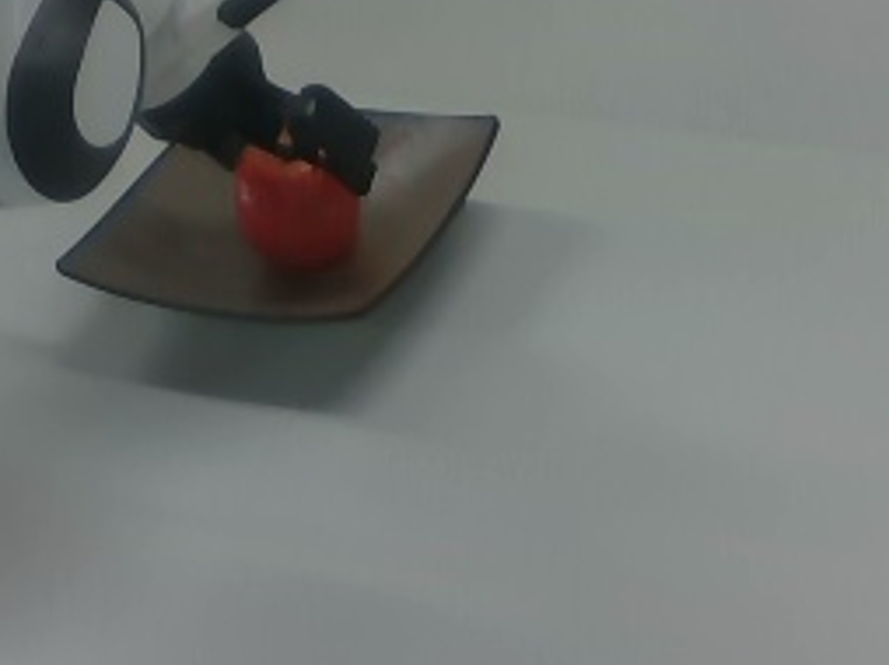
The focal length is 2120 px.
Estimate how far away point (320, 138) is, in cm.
113.9
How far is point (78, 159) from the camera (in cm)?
97.4
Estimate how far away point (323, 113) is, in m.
1.139
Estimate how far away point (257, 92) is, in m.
1.139
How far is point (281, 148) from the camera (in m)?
1.172
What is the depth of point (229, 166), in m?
1.266
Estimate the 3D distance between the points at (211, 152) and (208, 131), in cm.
11.7
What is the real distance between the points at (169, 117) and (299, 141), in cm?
9.0
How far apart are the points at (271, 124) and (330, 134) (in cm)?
3.4
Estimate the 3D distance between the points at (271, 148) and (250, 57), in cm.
6.3
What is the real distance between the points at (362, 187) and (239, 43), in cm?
13.6
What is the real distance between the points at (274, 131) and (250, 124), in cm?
1.4
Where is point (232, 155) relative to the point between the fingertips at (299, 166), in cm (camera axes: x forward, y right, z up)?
1.6, -4.0, 0.7
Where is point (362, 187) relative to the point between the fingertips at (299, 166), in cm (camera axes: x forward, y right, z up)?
-3.4, 3.6, -1.3
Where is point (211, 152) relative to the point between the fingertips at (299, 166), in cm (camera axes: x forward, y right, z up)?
-0.1, -5.1, 0.8
